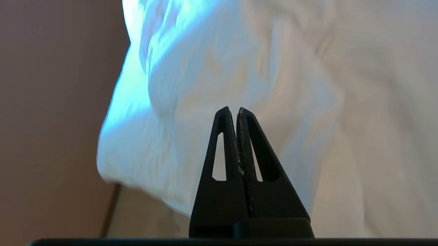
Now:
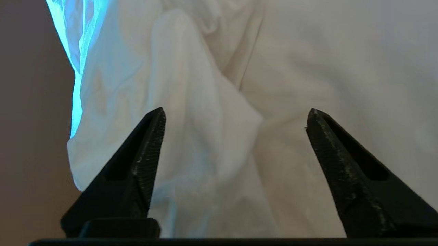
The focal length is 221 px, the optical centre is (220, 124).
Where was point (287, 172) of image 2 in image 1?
[349, 147]
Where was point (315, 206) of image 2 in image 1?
[371, 174]
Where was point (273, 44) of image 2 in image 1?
[344, 56]
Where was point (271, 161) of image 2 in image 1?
[334, 139]
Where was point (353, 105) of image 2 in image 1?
[410, 99]
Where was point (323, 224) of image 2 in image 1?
[376, 189]
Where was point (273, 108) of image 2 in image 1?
[341, 100]
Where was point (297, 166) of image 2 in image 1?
[358, 143]
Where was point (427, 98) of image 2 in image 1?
out of view
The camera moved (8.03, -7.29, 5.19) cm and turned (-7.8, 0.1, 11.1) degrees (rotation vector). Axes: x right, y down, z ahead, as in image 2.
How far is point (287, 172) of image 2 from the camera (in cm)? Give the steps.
Match in image 1: (349, 147)
Lens distortion: small
Without the rotation = (349, 147) rotated by (7.8, -0.1, -11.1) degrees = (348, 92)
Disparity in y = 92 - 172 = -80 px
Pixels from centre = 92 - 124 = -32 px
Depth = (focal length * move down - pixels from centre * move ahead) / disparity = (221 * (-7.29) - (-32) * 5.19) / (-80) = (-1611.09 - (-166.08)) / (-80) = -1445.01 / (-80) = 18.1 cm
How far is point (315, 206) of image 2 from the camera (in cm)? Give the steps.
Match in image 1: (371, 174)
Lens distortion: small
Without the rotation = (371, 174) rotated by (7.8, -0.1, -11.1) degrees = (372, 114)
Disparity in y = 114 - 206 = -92 px
Pixels from centre = 114 - 124 = -10 px
Depth = (focal length * move down - pixels from centre * move ahead) / disparity = (221 * (-7.29) - (-10) * 5.19) / (-92) = (-1611.09 - (-51.9)) / (-92) = -1559.19 / (-92) = 16.9 cm
